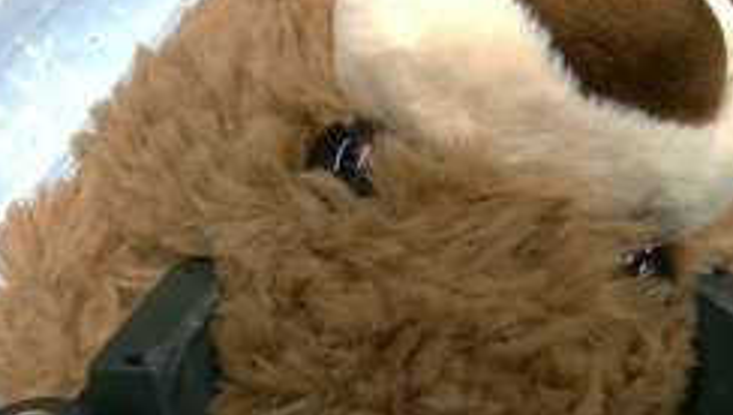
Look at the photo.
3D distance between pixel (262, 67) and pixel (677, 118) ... 5.3 cm.
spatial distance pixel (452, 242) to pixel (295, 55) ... 3.5 cm.
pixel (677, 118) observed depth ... 7.5 cm.
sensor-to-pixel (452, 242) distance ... 7.6 cm.
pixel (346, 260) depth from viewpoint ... 7.7 cm.
